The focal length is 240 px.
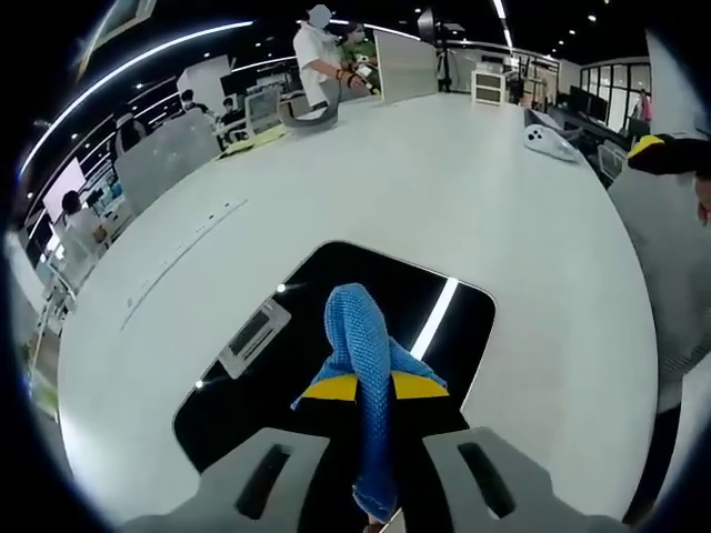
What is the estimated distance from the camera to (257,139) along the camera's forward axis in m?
0.686

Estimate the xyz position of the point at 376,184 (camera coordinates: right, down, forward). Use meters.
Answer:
(0.010, -0.115, 0.295)

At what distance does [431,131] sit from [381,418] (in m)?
0.555

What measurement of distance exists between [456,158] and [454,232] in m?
0.204

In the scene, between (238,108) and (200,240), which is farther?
(238,108)

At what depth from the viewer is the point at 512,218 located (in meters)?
0.220

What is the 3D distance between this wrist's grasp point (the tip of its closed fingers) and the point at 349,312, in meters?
0.030

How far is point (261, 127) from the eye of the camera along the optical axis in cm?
195.4

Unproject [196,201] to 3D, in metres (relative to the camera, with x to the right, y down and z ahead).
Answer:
(-0.379, -0.154, 0.395)

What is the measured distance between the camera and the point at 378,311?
4.95 inches

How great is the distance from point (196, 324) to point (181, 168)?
2.643 meters

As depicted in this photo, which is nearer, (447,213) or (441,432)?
(441,432)

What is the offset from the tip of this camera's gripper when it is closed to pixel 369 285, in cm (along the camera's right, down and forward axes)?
(0.3, -4.0, 5.3)

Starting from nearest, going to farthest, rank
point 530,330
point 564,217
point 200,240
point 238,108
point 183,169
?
point 530,330
point 564,217
point 200,240
point 183,169
point 238,108

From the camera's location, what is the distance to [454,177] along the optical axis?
0.290 meters

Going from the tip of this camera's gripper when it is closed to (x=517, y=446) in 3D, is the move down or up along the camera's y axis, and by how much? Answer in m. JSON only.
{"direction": "down", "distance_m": 0.053}

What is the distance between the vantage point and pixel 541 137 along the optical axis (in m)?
0.342

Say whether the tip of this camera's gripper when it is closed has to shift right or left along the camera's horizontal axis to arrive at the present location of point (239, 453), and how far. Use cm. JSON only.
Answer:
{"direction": "left", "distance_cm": 3.4}

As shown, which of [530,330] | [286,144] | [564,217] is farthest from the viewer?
[286,144]

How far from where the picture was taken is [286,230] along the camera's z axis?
0.251 m

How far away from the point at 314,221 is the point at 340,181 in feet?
0.318

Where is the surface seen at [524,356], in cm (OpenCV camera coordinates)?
(10.5, 5.8, 12.5)

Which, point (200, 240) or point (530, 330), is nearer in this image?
point (530, 330)

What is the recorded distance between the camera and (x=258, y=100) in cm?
173.1

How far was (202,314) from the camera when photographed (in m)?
0.183

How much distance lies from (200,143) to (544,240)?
9.724 ft

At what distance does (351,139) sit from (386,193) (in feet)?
0.934
